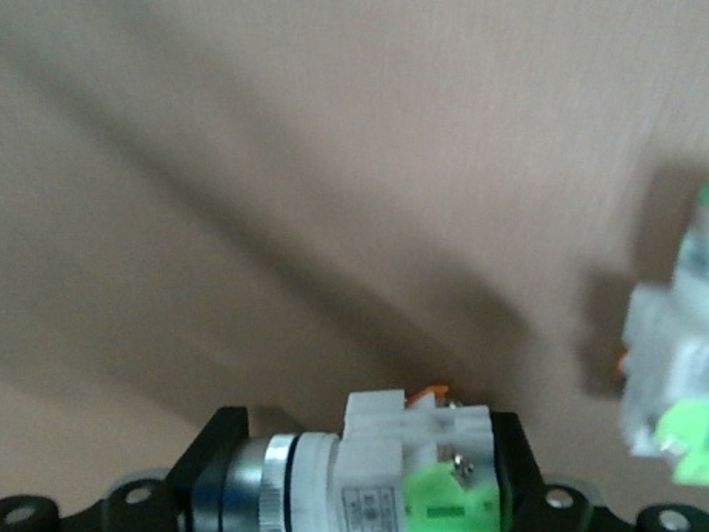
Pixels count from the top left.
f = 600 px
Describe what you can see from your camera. A white and green switch-like part with a ridged metal collar sits between two black gripper fingers at the bottom. A similar white and green part is partly visible at the right edge. Behind them is a plain beige surface with soft, dark shadows across it.
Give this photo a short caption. Switch parts above a beige surface
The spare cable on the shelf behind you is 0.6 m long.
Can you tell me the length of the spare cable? The spare cable is 0.6 m long.
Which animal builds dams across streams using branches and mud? The beaver
Tell me the distance from the viewpoint to the point at x=223, y=522. (in m) 0.140 m.
camera to the held green button near x=388, y=506 distance pls
(in m) 0.130 m.
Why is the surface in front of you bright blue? It isn't blue; it's beige.
